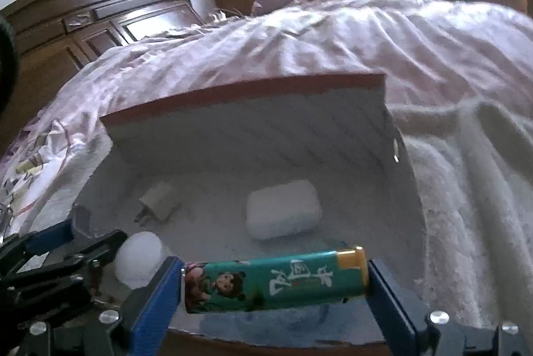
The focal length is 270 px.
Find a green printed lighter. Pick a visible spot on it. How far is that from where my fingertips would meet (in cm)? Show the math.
Where the fingertips would meet: at (273, 263), depth ~ 12.9 cm
Green printed lighter: at (274, 278), depth ~ 10.5 cm
Forward = object depth - fingertip depth = 10.5 - 12.9 = -2.4 cm
Right of the fingertips ~ 0.0 cm
Down from the fingertips ~ -0.1 cm
Straight-line distance = sqrt(forward**2 + right**2 + down**2) = sqrt((-2.4)**2 + 0.0**2 + (-0.1)**2) = 2.4 cm
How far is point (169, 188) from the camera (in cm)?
23.5
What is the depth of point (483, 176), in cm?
17.5
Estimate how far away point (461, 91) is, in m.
0.259
